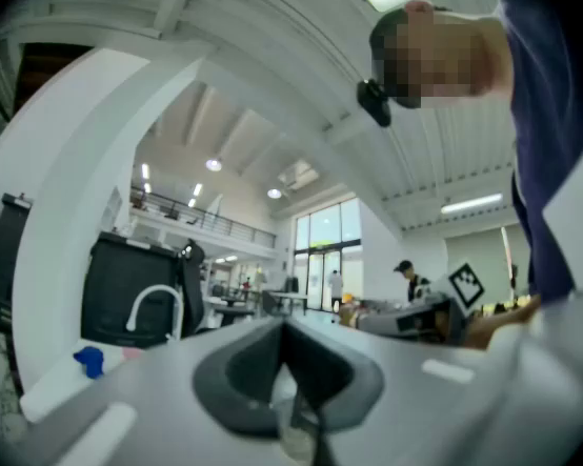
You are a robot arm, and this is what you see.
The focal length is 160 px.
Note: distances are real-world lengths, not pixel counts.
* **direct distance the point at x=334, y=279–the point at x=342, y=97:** 498 centimetres
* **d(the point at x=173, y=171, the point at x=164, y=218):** 178 centimetres
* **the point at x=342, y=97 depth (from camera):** 121 centimetres
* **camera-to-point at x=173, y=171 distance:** 477 centimetres
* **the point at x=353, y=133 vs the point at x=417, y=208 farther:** The point at x=417, y=208
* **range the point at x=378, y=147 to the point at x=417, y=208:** 201 centimetres
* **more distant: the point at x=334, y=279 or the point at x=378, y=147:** The point at x=334, y=279
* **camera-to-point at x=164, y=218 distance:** 448 centimetres
